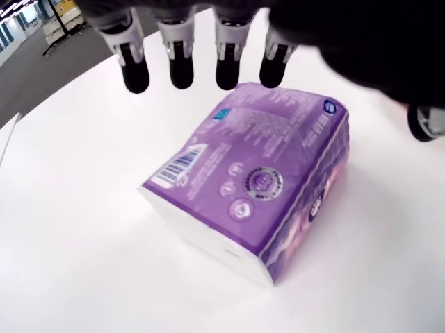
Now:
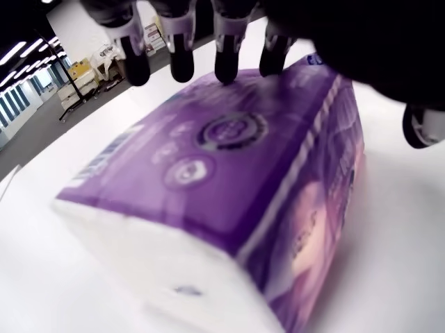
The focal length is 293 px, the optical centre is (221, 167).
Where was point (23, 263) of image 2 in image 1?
[57, 220]
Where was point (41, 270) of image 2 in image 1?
[81, 227]
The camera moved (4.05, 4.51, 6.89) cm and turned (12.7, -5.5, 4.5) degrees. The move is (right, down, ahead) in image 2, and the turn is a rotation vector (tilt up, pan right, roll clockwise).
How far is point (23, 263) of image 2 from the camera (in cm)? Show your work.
Same point in image 1: (57, 220)
Lens distortion: too large to triangulate
Depth ≈ 21.7 cm
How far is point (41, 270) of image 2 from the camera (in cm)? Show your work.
Same point in image 1: (81, 227)
Lens distortion: too large to triangulate
Depth ≈ 19.4 cm
